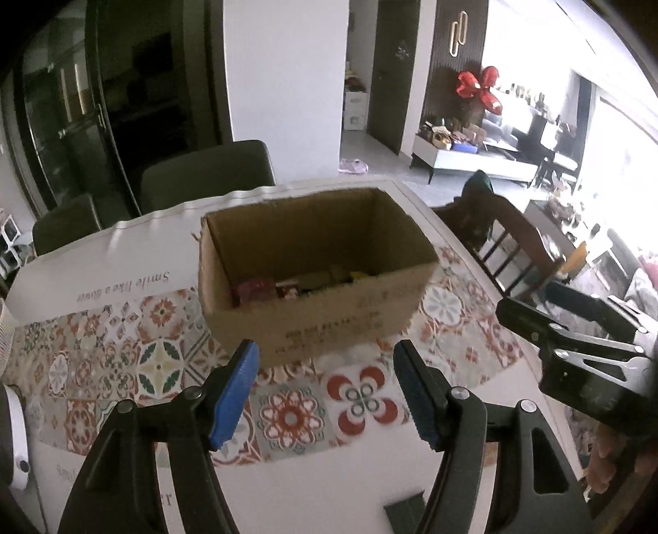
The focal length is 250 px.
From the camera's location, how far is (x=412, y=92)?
1.915 m

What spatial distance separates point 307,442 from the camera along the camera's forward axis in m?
0.248

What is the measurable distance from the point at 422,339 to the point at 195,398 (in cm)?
32.7

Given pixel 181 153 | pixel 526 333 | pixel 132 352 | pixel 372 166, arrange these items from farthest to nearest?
pixel 372 166, pixel 181 153, pixel 132 352, pixel 526 333

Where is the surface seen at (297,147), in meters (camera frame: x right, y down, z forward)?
(-0.154, -0.725, 1.253)

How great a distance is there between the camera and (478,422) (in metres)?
0.061

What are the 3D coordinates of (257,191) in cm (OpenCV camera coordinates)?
(-16.7, -21.6, 57.8)

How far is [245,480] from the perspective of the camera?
21.0 centimetres

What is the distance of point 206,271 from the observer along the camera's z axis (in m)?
0.226

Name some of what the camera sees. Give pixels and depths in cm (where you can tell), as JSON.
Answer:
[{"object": "dark green flat packet", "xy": [407, 512]}, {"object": "mat", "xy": [165, 362], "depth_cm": 29.7}, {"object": "open cardboard box", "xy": [329, 329], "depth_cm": 25.9}]

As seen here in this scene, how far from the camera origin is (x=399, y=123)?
92.77 inches

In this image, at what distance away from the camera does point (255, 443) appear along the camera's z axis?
0.243m

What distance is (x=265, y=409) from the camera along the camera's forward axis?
27.1 cm

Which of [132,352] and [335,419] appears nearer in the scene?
[335,419]

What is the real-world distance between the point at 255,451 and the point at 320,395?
10.7cm

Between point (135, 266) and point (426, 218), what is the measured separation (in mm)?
638

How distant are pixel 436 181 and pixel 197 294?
2.440m
